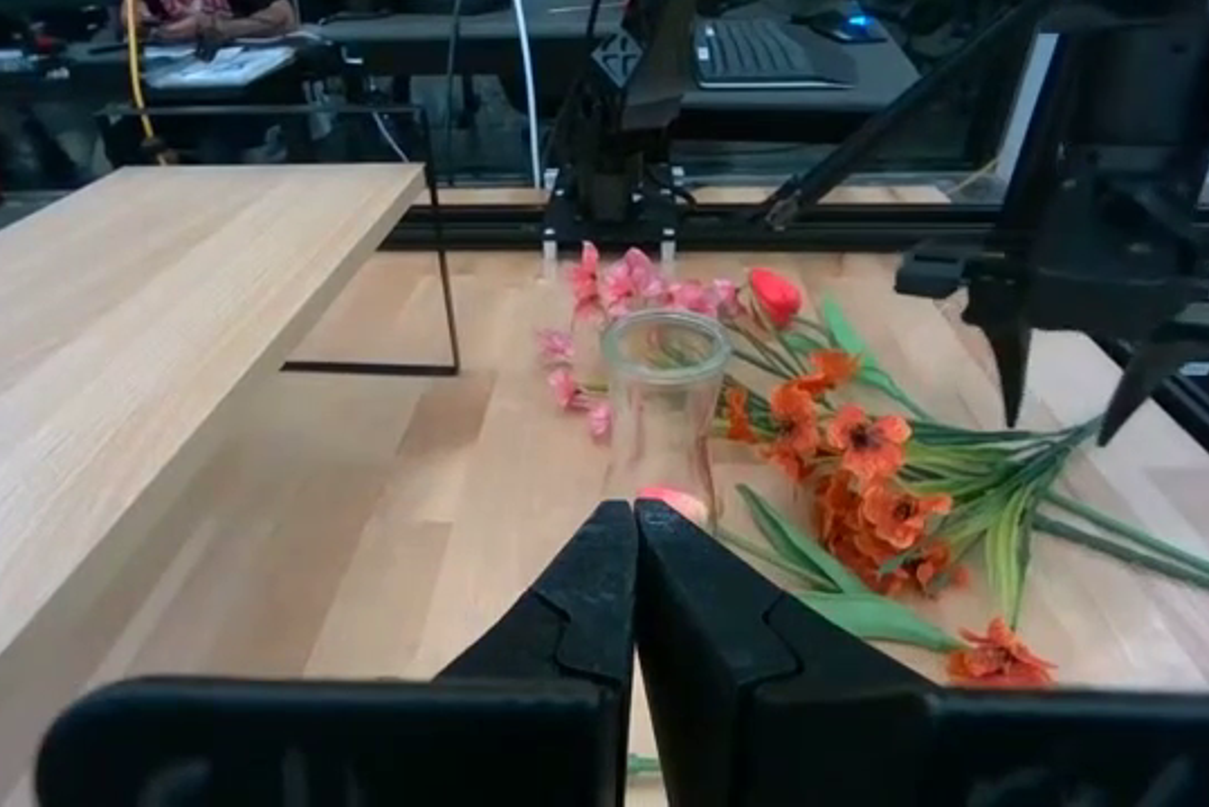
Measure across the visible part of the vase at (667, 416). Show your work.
Actual size ≈ 3.7 cm
Edge pixels: (611, 413), (712, 420)
Size in the image = √((712 - 611)² + (420 - 413)²) = 101 px
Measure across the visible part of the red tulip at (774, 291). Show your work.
Actual size ≈ 4.7 cm
Edge pixels: (759, 267), (792, 318)
Size in the image = √((792 - 759)² + (318 - 267)²) = 61 px
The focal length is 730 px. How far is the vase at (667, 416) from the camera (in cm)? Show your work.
Distance from the camera = focal length · actual size / size in the image = 730 · 3.7 / 101 = 26.7 cm
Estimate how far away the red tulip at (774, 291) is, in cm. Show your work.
Distance from the camera = focal length · actual size / size in the image = 730 · 4.7 / 61 = 56.2 cm
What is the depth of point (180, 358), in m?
0.25
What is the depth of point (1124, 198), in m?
0.33
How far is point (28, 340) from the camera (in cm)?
26.7
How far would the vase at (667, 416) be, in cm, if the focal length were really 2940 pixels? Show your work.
Distance from the camera = focal length · actual size / size in the image = 2940 · 3.7 / 101 = 107.7 cm
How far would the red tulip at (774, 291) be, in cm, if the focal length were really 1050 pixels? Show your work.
Distance from the camera = focal length · actual size / size in the image = 1050 · 4.7 / 61 = 80.9 cm
